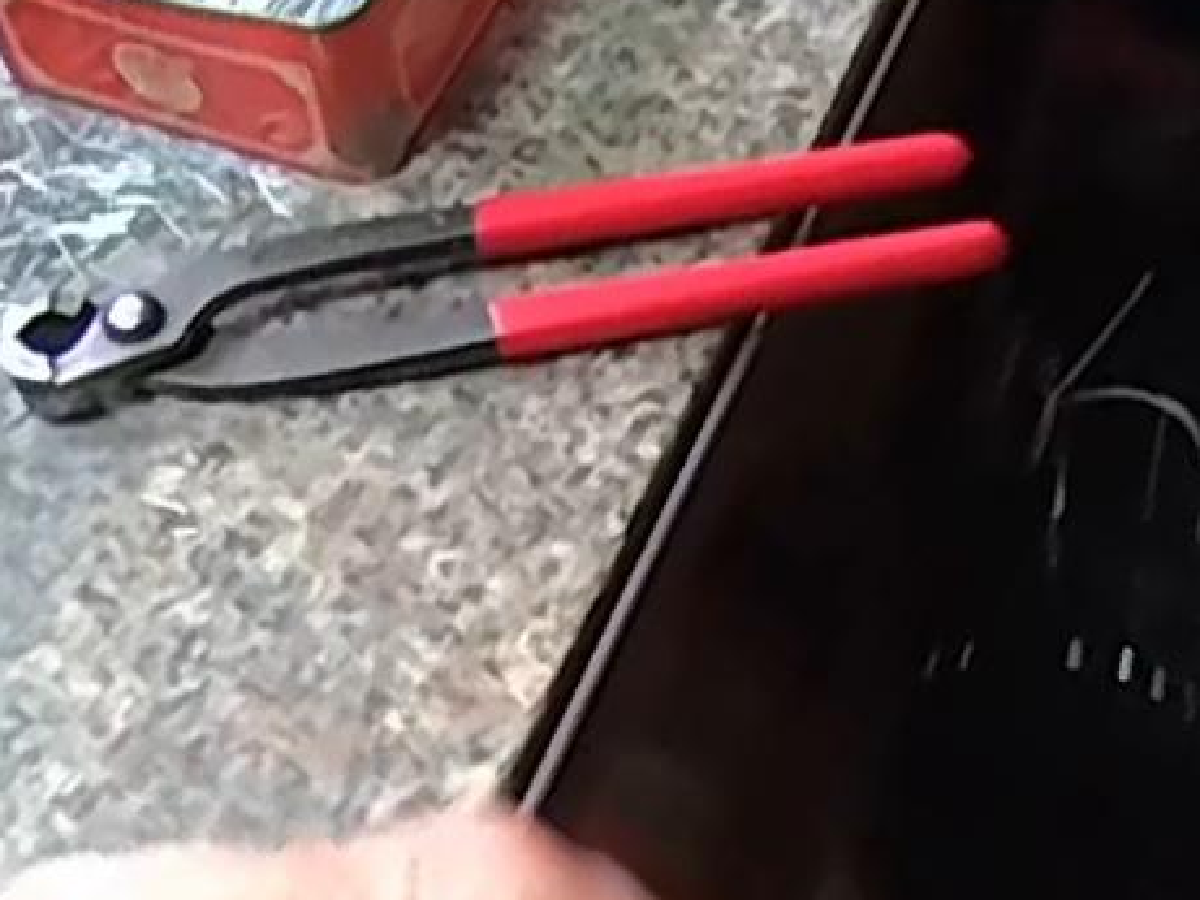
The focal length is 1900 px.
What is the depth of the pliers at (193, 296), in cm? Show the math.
Edges: (7, 378), (988, 219)
Actual size across the view ≈ 20.4 cm
Size in pixels = √((988 − 7)² + (378 − 219)²) = 994 px
Distance = focal length × actual size ÷ size in pixels = 1900 × 20.4 ÷ 994 = 39.0 cm
